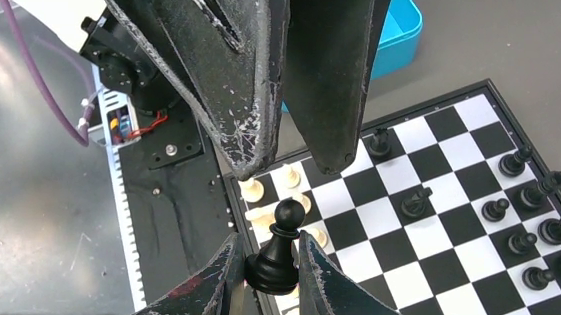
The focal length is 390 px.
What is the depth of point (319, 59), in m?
0.155
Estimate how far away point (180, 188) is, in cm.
45.8
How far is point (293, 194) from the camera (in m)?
0.417
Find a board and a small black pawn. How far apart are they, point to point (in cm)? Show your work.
Board: pixel (442, 266), depth ≈ 37.2 cm
Small black pawn: pixel (494, 210), depth ≈ 37.0 cm
Difference in the image plane ≈ 7.3 cm
Depth difference = 37.2 - 37.0 = 0.2 cm
Distance = sqrt(difference in the image plane^2 + depth difference^2) = sqrt(7.3^2 + 0.2^2) = 7.3 cm
